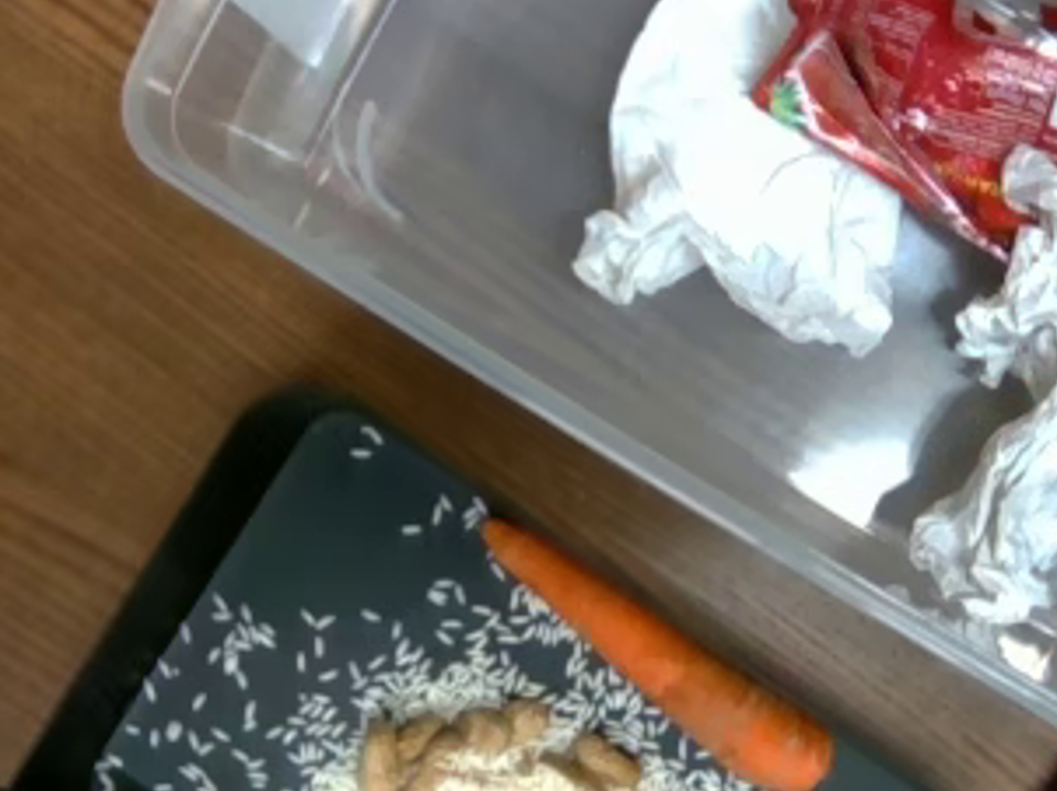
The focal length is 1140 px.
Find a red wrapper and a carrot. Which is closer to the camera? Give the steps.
Red wrapper: pixel (922, 82), depth: about 30.9 cm
Carrot: pixel (736, 715), depth: about 34.4 cm
Depths: 30.9 < 34.4
Closer to the camera: red wrapper
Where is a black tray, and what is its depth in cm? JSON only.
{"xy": [316, 470], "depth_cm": 37.3}
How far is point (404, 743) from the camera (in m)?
0.37
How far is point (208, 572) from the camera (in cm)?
37.7
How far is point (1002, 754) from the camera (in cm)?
36.9
